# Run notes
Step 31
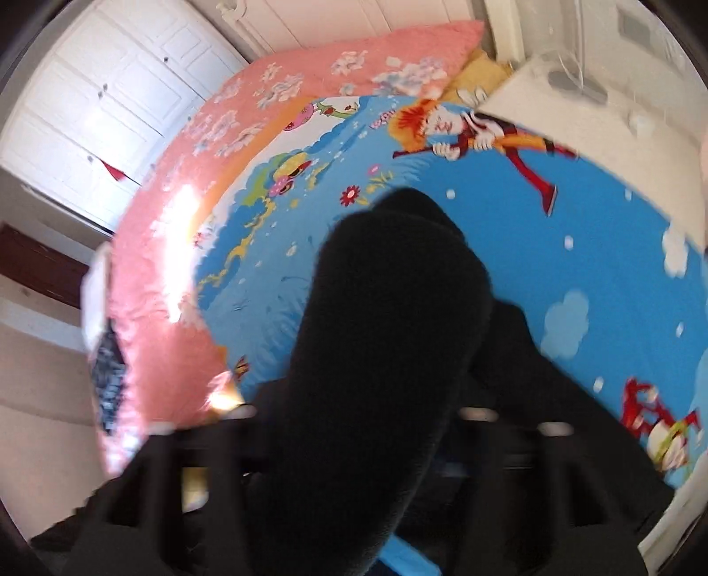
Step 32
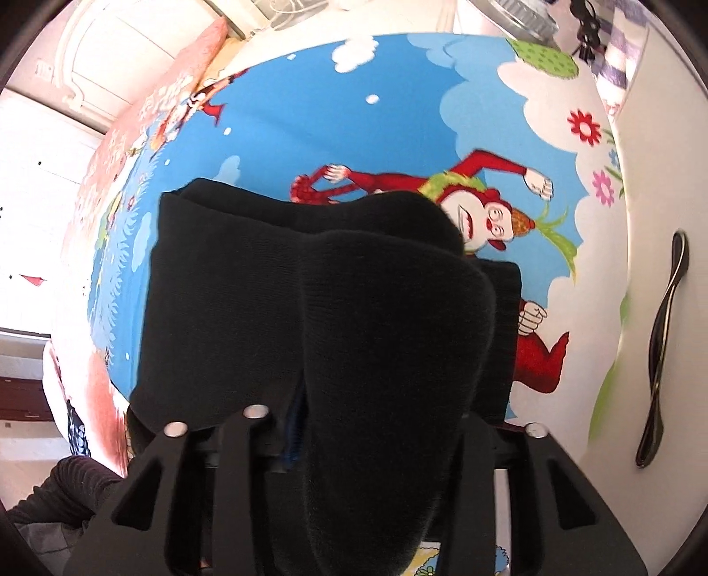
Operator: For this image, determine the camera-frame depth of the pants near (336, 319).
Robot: roughly 0.083 m
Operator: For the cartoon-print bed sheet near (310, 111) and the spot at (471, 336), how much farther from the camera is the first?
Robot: roughly 0.155 m
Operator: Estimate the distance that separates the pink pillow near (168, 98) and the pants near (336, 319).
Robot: roughly 0.797 m
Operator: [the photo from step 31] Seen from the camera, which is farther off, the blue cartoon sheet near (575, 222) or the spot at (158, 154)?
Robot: the spot at (158, 154)
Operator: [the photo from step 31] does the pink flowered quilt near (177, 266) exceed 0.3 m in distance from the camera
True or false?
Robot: true
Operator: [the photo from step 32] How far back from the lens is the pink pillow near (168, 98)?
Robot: roughly 0.450 m
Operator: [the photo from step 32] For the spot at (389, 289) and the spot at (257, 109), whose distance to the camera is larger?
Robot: the spot at (257, 109)
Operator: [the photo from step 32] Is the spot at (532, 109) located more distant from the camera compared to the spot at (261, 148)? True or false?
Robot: false
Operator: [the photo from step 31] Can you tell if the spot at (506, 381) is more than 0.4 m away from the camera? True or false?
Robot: false
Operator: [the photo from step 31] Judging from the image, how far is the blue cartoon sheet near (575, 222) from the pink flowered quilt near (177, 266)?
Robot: roughly 0.836 m
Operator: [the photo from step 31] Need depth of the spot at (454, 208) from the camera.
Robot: roughly 0.322 m
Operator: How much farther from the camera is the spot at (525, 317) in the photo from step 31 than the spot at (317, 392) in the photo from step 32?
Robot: 0.165 m
